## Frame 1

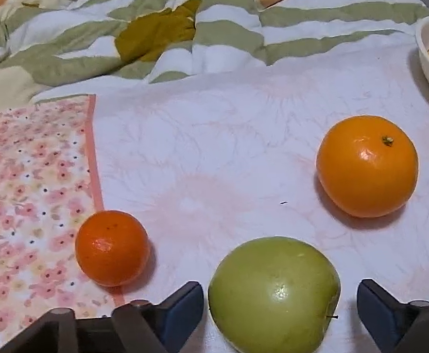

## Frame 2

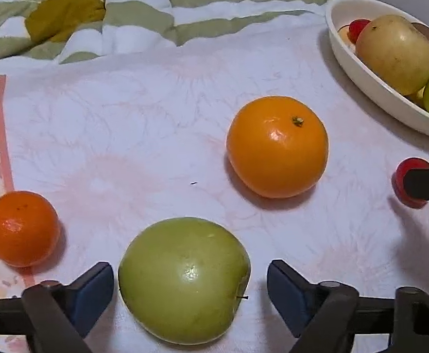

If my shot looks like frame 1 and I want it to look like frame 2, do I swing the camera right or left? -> right
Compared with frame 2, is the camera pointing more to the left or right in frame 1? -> left
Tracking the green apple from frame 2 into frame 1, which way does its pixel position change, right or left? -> right
